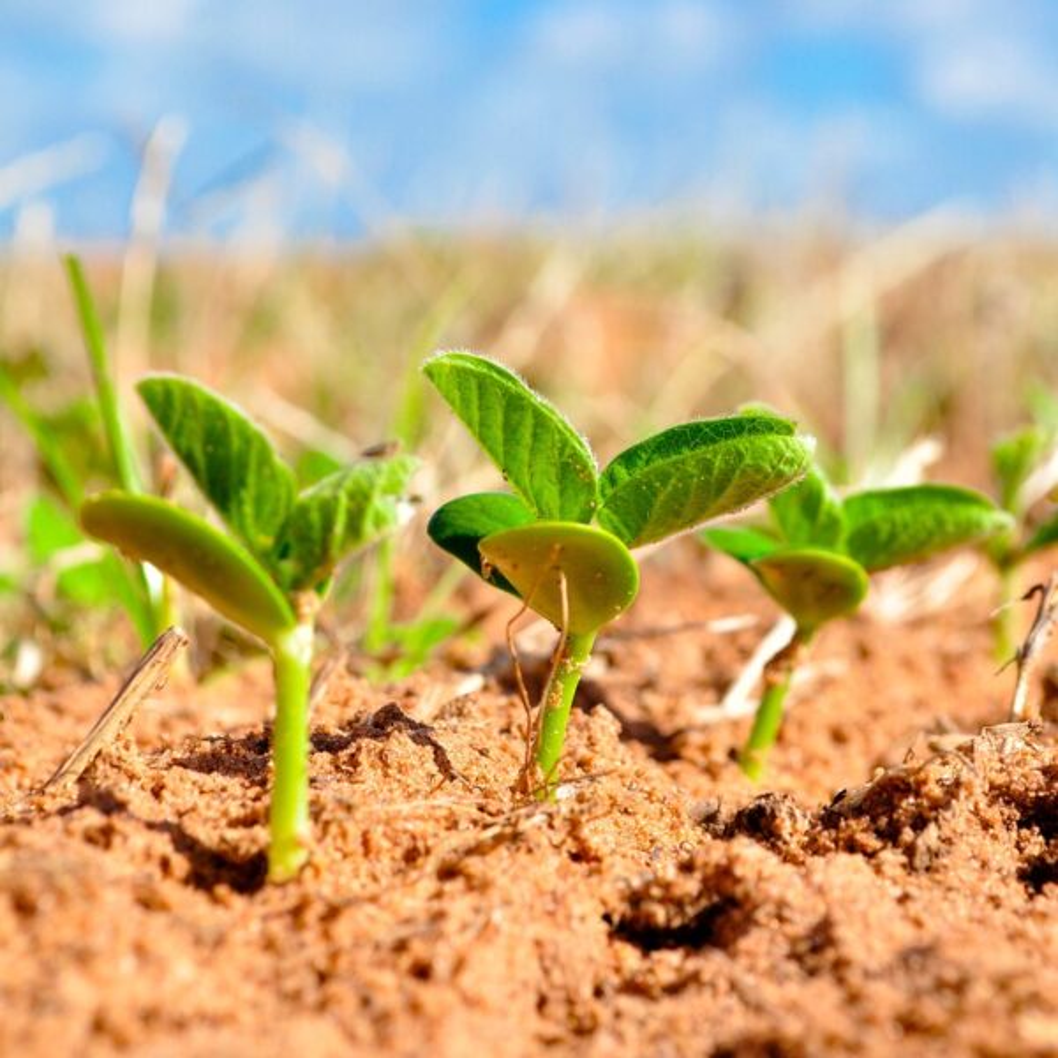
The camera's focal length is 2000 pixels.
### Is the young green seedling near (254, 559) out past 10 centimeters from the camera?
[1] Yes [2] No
1

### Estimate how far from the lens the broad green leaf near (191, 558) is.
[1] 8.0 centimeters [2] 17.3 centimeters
2

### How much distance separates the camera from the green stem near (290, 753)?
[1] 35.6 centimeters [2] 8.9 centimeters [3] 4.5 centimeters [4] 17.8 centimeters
4

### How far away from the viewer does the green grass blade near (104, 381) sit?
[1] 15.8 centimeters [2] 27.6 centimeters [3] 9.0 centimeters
2

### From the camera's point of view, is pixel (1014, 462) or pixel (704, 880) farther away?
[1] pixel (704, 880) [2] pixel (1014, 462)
2

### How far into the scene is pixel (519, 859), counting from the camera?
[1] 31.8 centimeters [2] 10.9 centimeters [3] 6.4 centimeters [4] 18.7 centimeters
4

